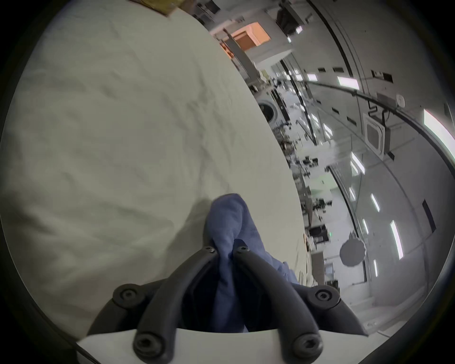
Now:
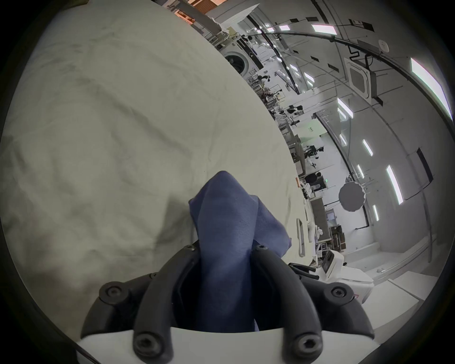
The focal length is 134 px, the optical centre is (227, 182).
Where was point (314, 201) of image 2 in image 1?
[315, 254]
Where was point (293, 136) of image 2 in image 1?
[305, 187]
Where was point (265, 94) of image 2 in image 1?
[284, 141]
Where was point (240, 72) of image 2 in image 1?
[268, 120]
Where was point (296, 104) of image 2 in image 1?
[312, 155]
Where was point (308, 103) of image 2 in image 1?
[323, 155]
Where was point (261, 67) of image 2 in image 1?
[287, 118]
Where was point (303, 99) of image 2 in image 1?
[319, 151]
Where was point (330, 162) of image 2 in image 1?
[337, 217]
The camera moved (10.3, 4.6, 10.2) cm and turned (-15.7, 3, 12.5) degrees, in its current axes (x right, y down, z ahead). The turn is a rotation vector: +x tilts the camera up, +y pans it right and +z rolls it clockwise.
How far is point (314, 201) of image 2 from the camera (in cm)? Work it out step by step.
In image 1: (315, 254)
Lens distortion: too large to triangulate
Depth ≈ 326.1 cm
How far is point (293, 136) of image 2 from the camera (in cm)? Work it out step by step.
In image 1: (305, 187)
Lens distortion: too large to triangulate
Depth ≈ 470.2 cm
